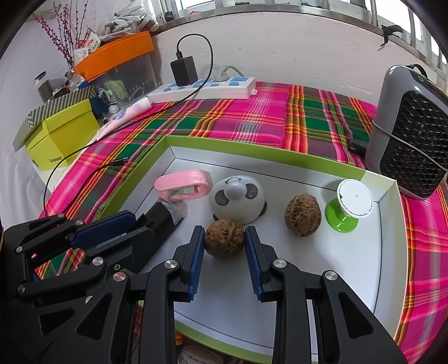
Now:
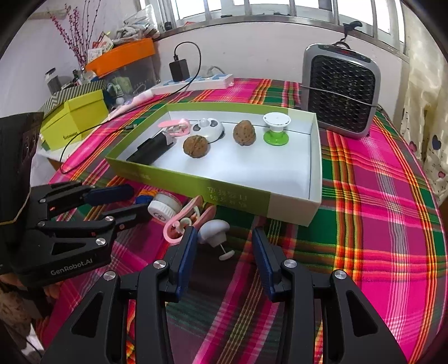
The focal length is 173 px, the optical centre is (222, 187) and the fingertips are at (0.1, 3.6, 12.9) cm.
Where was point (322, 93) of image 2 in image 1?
[402, 145]
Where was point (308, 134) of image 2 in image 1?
[376, 202]
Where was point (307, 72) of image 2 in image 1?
[388, 111]
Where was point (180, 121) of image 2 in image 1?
[192, 177]
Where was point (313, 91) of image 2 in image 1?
[392, 140]
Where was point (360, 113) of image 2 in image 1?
[434, 178]
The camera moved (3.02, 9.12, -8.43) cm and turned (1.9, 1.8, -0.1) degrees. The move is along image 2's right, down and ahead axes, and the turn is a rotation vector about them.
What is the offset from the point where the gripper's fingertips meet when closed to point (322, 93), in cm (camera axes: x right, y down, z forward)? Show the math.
Match in image 1: (402, 145)
Lens distortion: too large to triangulate
Depth by eye ≈ 17.8 cm
Right of the camera ≈ 13.3 cm
Down from the camera ≈ -12.6 cm
Offset = (right, down, depth) − fingertips = (13.3, -12.6, 17.8) − (0.1, 3.6, 12.9) = (13.2, -16.2, 4.9) cm
If I closed now, would that point be between the fingertips? no
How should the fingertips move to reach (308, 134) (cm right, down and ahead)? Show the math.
Match in image 1: (376, 202)
Lens distortion: too large to triangulate
Depth by eye ≈ 21.0 cm
Right of the camera ≈ 11.8 cm
Down from the camera ≈ -7.4 cm
Offset = (right, down, depth) − fingertips = (11.8, -7.4, 21.0) − (0.1, 3.6, 12.9) = (11.7, -11.0, 8.1) cm
If I closed now, would that point be between the fingertips? no
